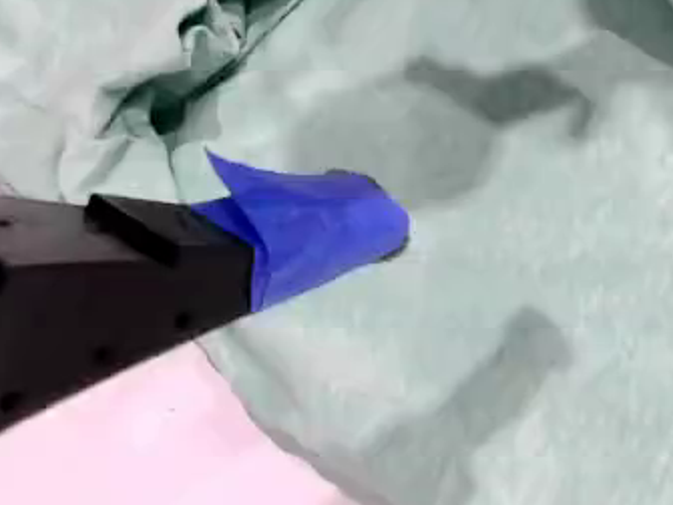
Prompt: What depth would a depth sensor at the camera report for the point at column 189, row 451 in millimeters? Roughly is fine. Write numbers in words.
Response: one hundred ninety-two millimetres

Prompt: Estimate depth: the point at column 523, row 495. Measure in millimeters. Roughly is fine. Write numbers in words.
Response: one hundred forty-nine millimetres

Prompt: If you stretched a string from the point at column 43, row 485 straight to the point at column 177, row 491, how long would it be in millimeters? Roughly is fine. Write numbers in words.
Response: thirty-four millimetres

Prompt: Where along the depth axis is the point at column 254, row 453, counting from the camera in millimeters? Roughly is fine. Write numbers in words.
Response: one hundred eighty-five millimetres

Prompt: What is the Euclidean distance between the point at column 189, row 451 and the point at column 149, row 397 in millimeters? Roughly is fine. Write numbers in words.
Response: eighteen millimetres

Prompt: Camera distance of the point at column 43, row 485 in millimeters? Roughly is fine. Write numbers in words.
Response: two hundred five millimetres

